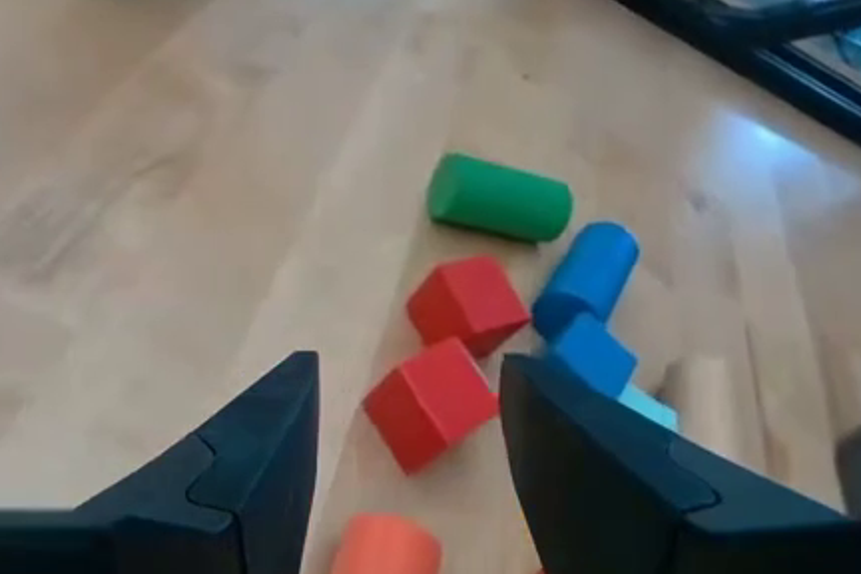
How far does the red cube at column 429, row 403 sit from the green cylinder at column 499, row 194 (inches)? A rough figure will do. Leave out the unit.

5

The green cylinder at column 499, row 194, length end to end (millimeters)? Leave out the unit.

66

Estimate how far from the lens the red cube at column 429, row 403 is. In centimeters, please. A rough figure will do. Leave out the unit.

20

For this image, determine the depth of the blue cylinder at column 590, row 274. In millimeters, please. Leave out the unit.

274

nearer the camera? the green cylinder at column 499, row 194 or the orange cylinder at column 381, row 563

orange cylinder

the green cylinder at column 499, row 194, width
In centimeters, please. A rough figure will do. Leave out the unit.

3

